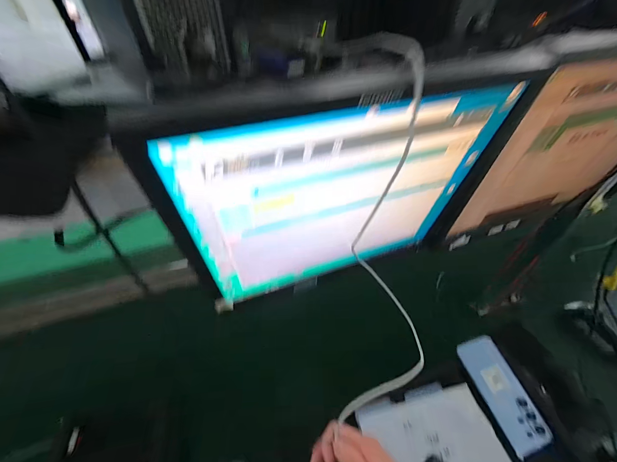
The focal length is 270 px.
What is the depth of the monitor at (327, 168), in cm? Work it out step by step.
Opposite edges: (114, 144), (551, 63)
Actual size across the view ≈ 52.1 cm
Size in pixels = √((551 − 114)² + (144 − 63)²) = 444 px
Depth = focal length × actual size ÷ size in pixels = 270 × 52.1 ÷ 444 = 31.7 cm
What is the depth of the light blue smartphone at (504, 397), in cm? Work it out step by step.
Opposite edges: (471, 339), (537, 451)
Actual size across the view ≈ 23.4 cm
Size in pixels = √((537 − 471)² + (451 − 339)²) = 130 px
Depth = focal length × actual size ÷ size in pixels = 270 × 23.4 ÷ 130 = 48.6 cm
